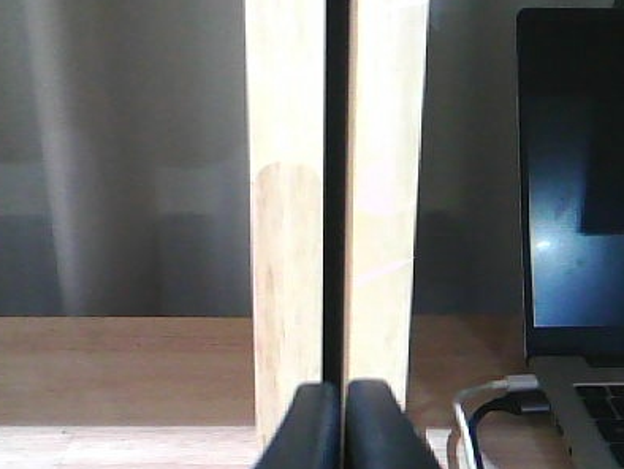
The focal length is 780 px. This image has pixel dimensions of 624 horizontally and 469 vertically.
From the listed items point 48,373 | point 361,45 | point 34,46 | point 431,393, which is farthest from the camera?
point 34,46

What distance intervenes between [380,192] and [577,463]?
0.227m

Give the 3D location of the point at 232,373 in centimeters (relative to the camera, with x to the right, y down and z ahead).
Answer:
(-4.9, 8.6, 48.3)

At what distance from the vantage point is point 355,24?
18.9cm

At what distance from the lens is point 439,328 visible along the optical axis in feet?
1.651

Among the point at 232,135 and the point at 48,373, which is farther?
the point at 232,135

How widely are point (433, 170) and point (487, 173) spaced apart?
40 millimetres

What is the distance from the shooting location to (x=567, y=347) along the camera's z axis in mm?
451

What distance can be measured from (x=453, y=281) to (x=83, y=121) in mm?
303

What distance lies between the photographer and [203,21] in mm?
561

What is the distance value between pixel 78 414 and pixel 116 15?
11.00 inches

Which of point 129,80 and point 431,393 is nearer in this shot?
point 431,393

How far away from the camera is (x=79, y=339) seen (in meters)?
0.532

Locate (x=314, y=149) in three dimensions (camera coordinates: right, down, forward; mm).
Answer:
(1, -21, 197)

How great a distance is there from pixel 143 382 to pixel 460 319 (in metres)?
0.209

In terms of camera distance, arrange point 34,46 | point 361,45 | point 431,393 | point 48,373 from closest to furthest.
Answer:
1. point 361,45
2. point 431,393
3. point 48,373
4. point 34,46

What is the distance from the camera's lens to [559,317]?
0.452 meters

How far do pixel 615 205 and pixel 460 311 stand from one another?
0.583 ft

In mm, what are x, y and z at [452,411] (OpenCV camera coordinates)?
(75, 94, 412)

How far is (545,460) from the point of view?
0.369 metres

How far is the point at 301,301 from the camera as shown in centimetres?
20.7

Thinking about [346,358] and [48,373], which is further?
[48,373]

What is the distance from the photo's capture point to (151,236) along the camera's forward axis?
60.6 cm
